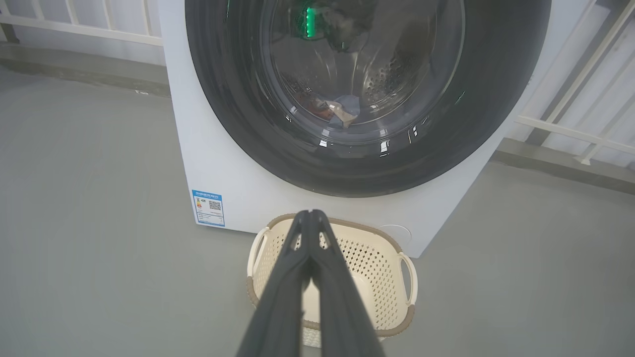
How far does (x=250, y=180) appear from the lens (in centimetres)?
52.1

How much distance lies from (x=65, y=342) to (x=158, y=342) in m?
0.15

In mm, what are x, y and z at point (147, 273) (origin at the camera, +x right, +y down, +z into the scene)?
(-373, 179, 516)

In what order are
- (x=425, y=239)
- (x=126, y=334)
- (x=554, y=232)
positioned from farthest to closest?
(x=554, y=232), (x=425, y=239), (x=126, y=334)

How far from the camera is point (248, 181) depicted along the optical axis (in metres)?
0.52

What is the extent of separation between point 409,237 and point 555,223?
86.3cm

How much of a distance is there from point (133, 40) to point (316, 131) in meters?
1.14

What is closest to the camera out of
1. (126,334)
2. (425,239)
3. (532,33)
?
(532,33)

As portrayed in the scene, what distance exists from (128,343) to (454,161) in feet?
2.15

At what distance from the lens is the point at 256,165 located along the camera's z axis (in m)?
0.50

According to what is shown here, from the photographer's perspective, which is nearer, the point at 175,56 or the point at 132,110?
the point at 175,56

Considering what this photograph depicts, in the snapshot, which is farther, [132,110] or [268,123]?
[132,110]

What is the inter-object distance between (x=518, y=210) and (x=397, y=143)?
938mm

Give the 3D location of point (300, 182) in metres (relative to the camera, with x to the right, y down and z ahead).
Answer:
(-0.034, -0.016, 0.471)

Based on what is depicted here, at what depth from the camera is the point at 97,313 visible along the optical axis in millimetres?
435

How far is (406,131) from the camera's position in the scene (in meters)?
0.44

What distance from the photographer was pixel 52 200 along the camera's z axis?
1.992ft

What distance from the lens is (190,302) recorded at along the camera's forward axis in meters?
0.49

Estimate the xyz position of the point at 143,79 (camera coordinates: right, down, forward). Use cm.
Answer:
(-76.5, -49.0, 102.7)

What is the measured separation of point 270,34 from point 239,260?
1.575 ft

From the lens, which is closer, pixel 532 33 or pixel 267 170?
pixel 532 33

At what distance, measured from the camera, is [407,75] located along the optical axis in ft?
1.36

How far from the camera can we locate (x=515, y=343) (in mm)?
539
